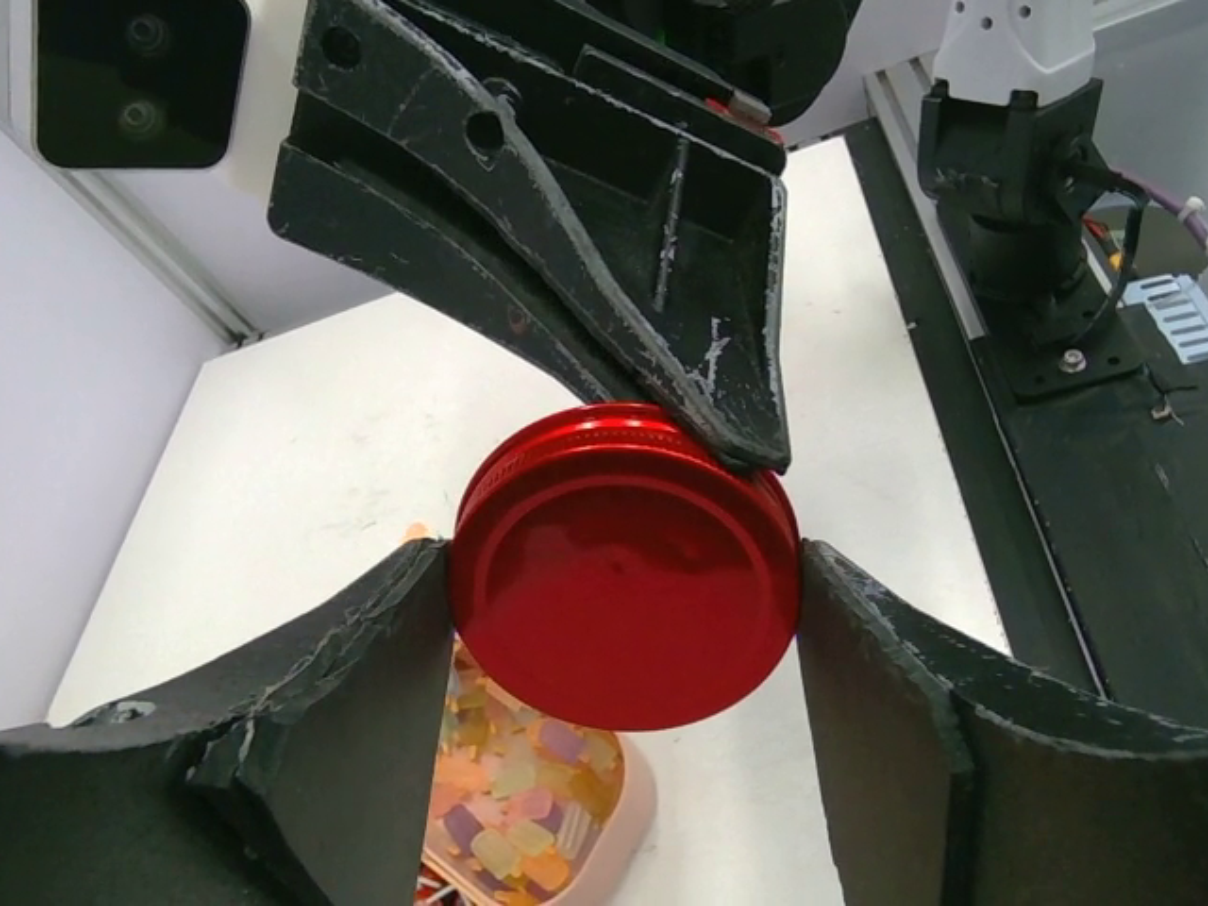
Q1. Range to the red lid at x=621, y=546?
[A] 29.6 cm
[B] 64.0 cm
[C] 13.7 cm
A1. [C]

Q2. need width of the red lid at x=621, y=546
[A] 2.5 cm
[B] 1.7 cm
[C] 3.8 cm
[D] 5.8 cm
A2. [D]

